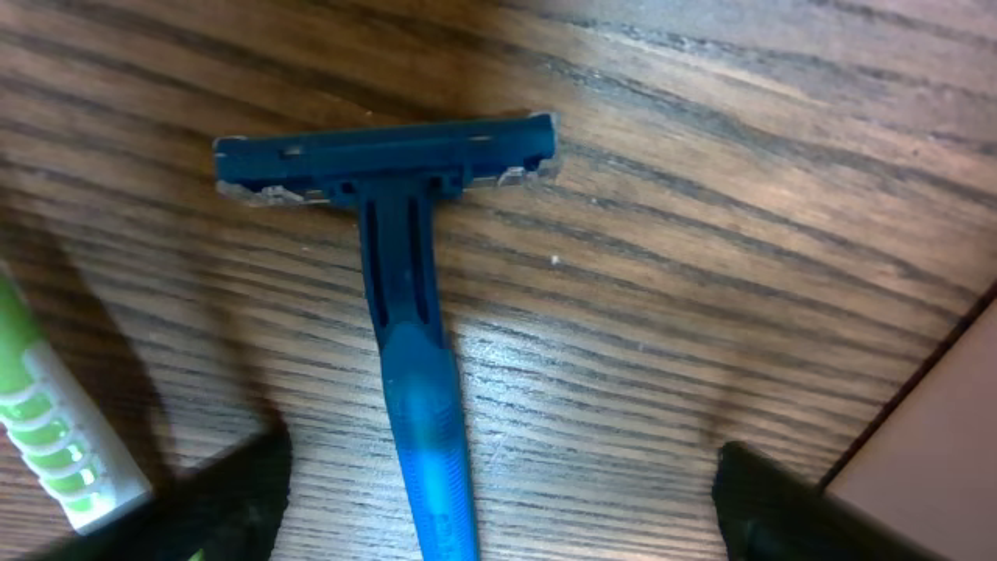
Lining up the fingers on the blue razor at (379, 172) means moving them 0.014 m to the left and 0.057 m up.
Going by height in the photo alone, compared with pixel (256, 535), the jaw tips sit higher.
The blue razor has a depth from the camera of 0.061 m.
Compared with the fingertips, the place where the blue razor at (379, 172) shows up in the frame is higher.
